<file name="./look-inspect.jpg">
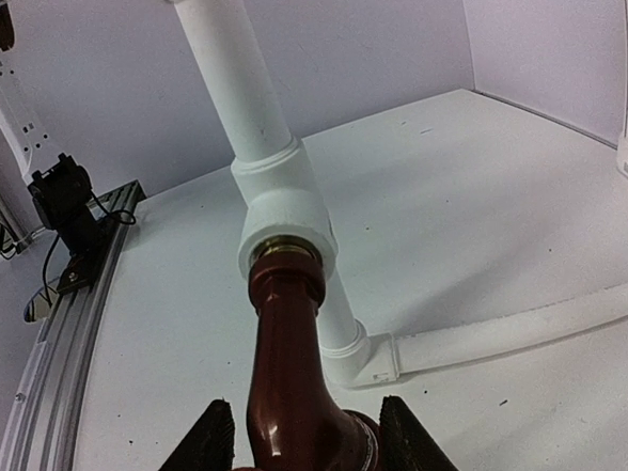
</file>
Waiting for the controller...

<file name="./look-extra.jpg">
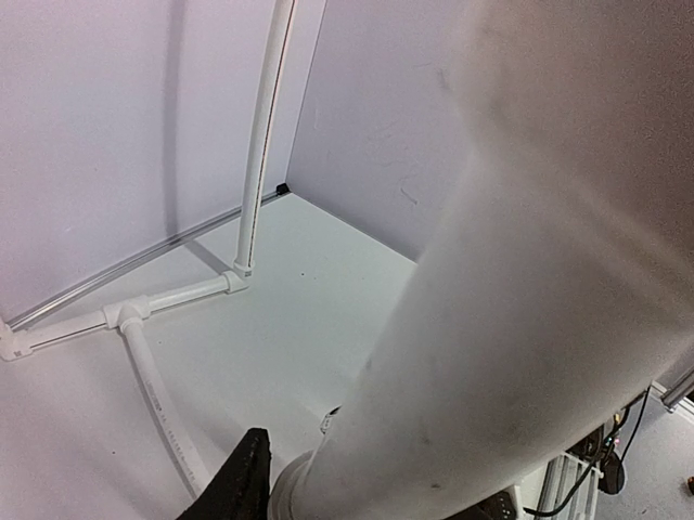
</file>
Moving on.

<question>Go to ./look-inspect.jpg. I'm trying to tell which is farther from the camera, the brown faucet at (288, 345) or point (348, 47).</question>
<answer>Point (348, 47)</answer>
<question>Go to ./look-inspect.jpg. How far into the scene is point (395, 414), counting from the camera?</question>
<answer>About 82mm</answer>
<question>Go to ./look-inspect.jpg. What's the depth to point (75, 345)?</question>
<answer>About 342mm</answer>
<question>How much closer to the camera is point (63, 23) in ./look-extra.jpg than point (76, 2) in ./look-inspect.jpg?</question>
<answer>175mm</answer>
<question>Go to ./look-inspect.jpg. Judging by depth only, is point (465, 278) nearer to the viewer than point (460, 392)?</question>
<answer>Nope</answer>
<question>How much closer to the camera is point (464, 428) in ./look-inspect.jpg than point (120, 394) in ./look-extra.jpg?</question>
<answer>182mm</answer>
